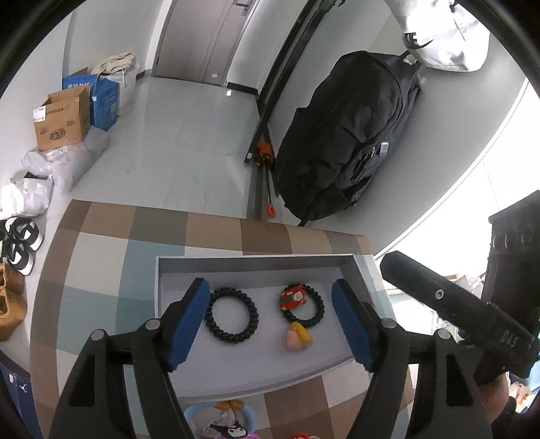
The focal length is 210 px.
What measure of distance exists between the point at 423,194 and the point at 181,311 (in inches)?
16.45

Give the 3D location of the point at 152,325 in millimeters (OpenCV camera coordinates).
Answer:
(-47, 38, 68)

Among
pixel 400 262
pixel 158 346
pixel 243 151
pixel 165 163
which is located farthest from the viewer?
pixel 243 151

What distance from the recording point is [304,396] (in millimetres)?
148

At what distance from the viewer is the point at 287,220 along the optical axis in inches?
33.90

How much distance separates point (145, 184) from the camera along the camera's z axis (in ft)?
2.399

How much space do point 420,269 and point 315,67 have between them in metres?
1.055

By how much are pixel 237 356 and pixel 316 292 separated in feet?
0.361

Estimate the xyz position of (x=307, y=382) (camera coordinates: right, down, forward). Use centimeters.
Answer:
(3.6, 14.6, 15.9)

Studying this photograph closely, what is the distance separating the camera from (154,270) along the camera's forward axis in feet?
0.569

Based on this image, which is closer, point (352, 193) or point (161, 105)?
point (352, 193)

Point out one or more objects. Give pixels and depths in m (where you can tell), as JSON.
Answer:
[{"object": "red charm", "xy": [292, 297], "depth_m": 0.188}, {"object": "black spiral hair tie", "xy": [231, 314]}, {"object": "shallow grey tray", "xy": [236, 262], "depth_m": 0.153}, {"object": "black backpack", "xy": [344, 142], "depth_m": 0.352}]

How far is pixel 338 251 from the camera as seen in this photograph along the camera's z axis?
0.284 metres

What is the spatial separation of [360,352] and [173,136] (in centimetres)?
121.5

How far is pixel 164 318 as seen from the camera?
0.243 ft

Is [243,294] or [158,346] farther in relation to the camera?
[243,294]

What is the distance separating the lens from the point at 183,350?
0.069m

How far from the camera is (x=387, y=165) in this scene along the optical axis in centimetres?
39.6
